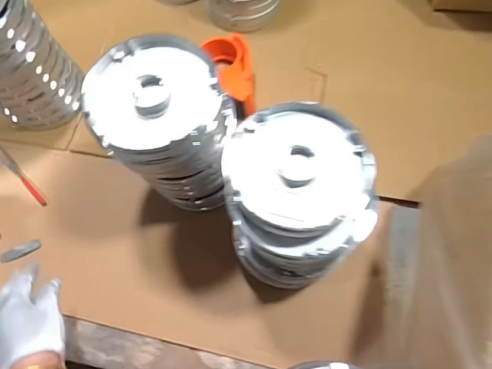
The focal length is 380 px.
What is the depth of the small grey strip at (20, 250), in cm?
55.0
